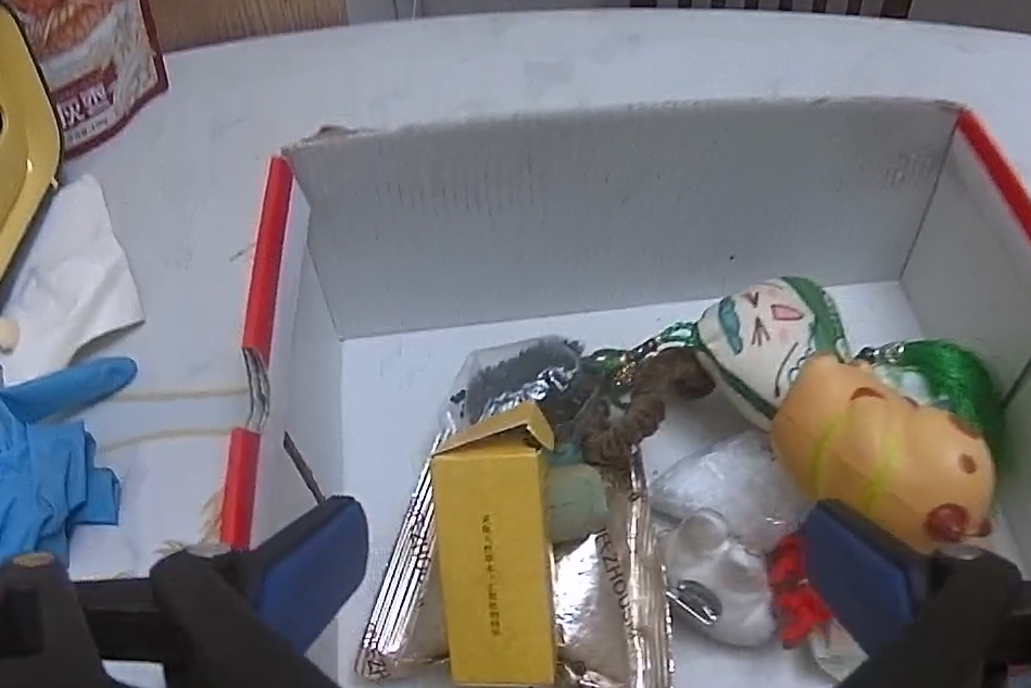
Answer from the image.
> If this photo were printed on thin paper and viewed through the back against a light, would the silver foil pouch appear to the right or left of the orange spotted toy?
Right.
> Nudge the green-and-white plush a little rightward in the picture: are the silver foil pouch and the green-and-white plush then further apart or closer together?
Further apart.
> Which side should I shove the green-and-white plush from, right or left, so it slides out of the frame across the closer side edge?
Left.
